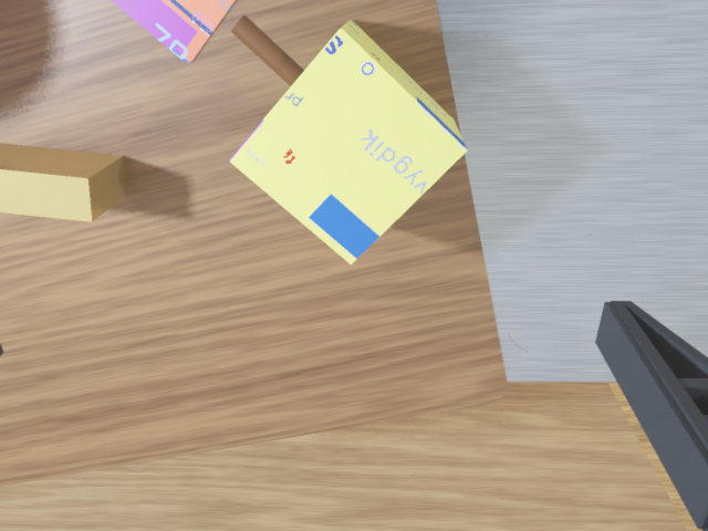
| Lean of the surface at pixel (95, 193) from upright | 0° |
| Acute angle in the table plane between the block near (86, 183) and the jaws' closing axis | 6° |
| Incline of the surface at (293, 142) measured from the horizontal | 0° |
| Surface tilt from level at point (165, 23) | 0° |
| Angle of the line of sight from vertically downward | 25° |
